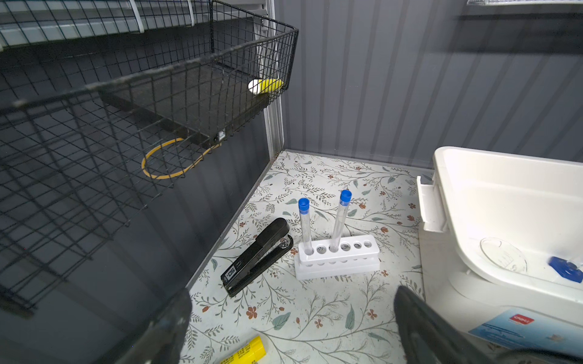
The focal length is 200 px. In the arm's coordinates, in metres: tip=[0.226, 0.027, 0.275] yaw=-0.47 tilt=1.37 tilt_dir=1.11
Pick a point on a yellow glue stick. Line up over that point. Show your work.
Yellow glue stick: pixel (252, 353)
Spot straight below the gripper: below the picture
Error right in the picture ~ -0.065 m
Error up in the picture ~ 0.043 m
Picture right, in the arm's axes = (cos(yaw), sin(yaw)) = (cos(-0.47), sin(-0.47)) = (0.892, -0.453)
Picture up, in the arm's axes = (-sin(yaw), cos(yaw)) = (0.453, 0.892)
Move = error right * picture right + error up * picture up = -0.065 * (0.892, -0.453) + 0.043 * (0.453, 0.892) = (-0.039, 0.068) m
Goal = tip + move = (0.226, 0.027) + (-0.039, 0.068) = (0.187, 0.095) m
Length of the move = sqrt((-0.039)**2 + 0.068**2) = 0.078 m
Lined up already (within 0.02 m)? 0.078 >= 0.02, so no
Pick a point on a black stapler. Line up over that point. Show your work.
Black stapler: pixel (272, 244)
Spot straight below the gripper: below the picture
Error right in the picture ~ -0.043 m
Error up in the picture ~ 0.191 m
Picture right, in the arm's axes = (cos(yaw), sin(yaw)) = (cos(-0.47), sin(-0.47)) = (0.892, -0.453)
Picture up, in the arm's axes = (-sin(yaw), cos(yaw)) = (0.453, 0.892)
Move = error right * picture right + error up * picture up = -0.043 * (0.892, -0.453) + 0.191 * (0.453, 0.892) = (0.048, 0.190) m
Goal = tip + move = (0.226, 0.027) + (0.048, 0.190) = (0.274, 0.217) m
Length of the move = sqrt(0.048**2 + 0.190**2) = 0.196 m
Lined up already (within 0.02 m)? 0.196 >= 0.02, so no
